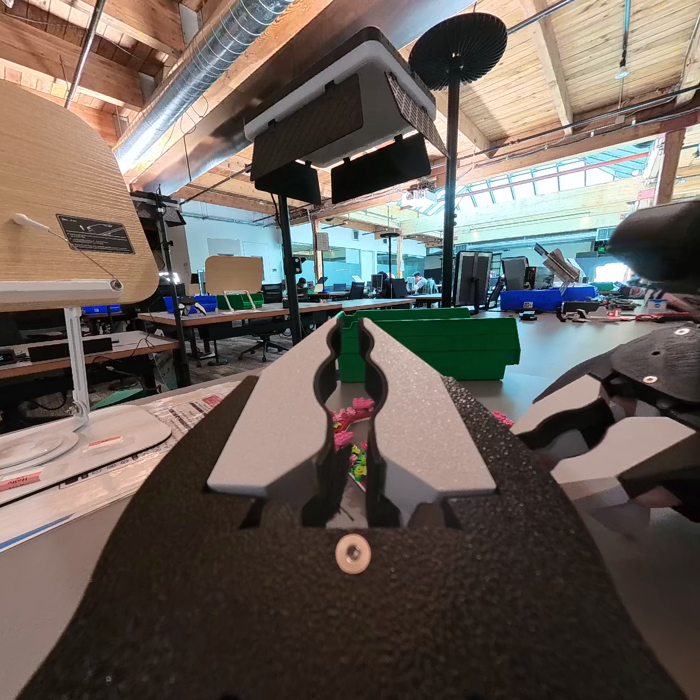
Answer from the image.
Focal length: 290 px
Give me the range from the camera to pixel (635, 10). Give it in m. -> Approximately 2.885 m.
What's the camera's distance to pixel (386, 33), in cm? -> That's 188.6 cm.
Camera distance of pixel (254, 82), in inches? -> That's 111.4 in.
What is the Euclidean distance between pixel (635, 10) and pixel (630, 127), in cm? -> That's roughly 198.5 cm.
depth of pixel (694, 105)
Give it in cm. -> Close to 391.6 cm.
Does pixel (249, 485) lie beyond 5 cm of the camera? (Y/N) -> Y.
